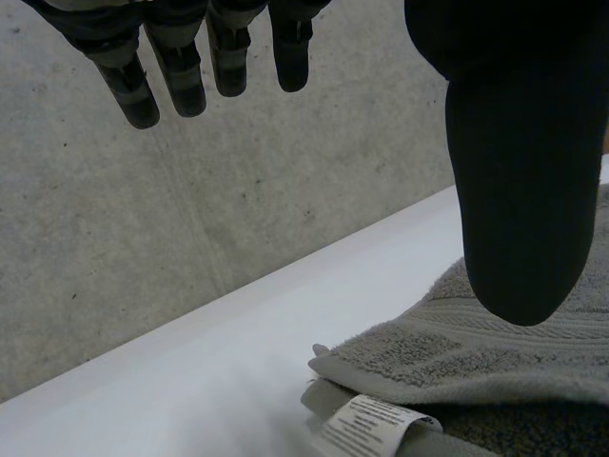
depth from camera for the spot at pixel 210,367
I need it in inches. 14.9
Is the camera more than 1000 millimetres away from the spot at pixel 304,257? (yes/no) no
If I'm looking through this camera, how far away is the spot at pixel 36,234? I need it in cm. 54.0
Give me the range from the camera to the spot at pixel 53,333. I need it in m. 0.545
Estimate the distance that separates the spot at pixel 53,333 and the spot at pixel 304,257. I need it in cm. 42.4
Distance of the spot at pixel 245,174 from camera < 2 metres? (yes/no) yes
